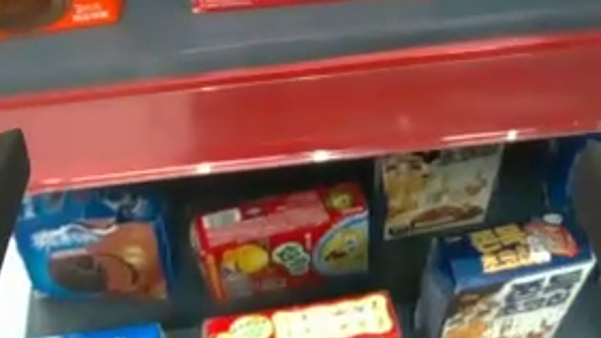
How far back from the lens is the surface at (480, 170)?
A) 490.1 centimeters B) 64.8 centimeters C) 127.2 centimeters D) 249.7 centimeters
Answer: B
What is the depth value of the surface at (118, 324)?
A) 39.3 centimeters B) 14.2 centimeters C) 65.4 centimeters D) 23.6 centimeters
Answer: C
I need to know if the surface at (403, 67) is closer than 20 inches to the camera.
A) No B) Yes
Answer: B
